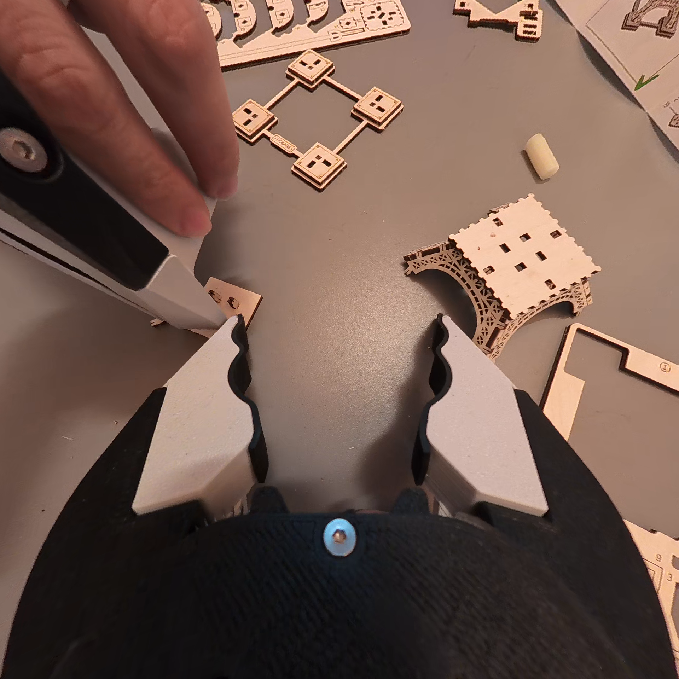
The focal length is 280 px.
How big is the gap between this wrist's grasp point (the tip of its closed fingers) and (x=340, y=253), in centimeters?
3.7

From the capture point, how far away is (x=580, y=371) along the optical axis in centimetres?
14.2

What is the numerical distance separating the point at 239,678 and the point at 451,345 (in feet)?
0.32

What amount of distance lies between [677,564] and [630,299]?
0.396 ft

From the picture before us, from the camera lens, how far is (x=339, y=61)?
203mm

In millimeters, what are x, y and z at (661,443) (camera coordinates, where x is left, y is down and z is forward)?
(-149, 48, 132)

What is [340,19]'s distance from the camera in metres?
0.21

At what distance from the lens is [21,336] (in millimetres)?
155

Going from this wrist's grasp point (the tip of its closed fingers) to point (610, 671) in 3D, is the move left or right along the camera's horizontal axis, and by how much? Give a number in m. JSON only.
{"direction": "right", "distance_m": 0.036}

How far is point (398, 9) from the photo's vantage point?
210mm

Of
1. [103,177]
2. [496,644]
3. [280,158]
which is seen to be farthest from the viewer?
[280,158]

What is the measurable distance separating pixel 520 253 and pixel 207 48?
13.0 centimetres

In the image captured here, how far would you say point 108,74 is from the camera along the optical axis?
2.39 inches

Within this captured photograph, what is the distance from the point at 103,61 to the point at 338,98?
0.18 meters

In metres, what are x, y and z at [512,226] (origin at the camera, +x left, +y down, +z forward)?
(-0.079, -0.051, 0.130)

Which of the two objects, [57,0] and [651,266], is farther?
[651,266]

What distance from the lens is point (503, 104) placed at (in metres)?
0.19

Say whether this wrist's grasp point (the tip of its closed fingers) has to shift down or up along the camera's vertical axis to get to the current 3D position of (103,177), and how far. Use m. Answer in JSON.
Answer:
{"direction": "up", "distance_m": 0.028}

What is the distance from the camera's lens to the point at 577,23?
201mm

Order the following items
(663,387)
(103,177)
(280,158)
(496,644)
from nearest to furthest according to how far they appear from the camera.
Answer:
1. (496,644)
2. (103,177)
3. (663,387)
4. (280,158)

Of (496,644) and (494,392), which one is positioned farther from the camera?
(494,392)

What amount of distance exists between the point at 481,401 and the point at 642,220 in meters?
0.18

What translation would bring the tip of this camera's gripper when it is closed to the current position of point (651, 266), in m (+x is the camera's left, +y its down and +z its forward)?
(-0.170, -0.025, 0.002)

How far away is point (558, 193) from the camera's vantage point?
0.554 feet

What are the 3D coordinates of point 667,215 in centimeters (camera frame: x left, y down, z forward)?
(-18.7, -7.1, 16.2)

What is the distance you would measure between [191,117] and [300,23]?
226 millimetres
